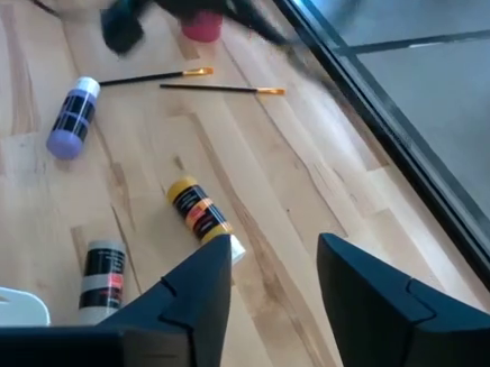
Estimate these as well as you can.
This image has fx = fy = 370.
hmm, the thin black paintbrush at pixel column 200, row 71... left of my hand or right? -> Left
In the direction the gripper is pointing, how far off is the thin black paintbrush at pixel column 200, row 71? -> 43.6 centimetres
